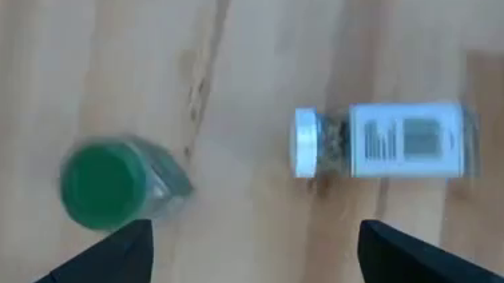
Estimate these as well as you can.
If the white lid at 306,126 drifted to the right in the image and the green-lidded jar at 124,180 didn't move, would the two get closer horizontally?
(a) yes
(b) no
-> (b)
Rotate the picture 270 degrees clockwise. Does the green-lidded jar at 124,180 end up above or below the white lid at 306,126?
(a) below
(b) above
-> (a)
